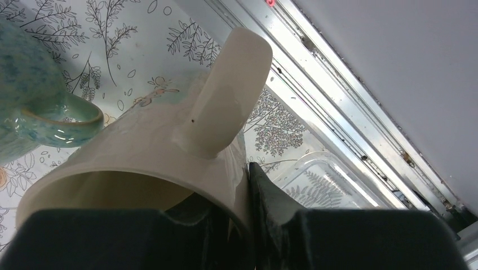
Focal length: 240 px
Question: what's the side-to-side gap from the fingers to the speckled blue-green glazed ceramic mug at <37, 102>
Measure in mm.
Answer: Should be 130 mm to the left.

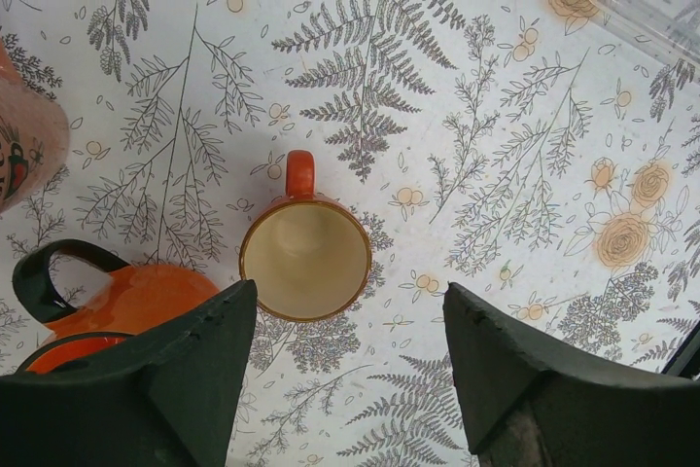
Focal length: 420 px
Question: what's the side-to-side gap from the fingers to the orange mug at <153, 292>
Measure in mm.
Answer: Should be 98 mm to the left.

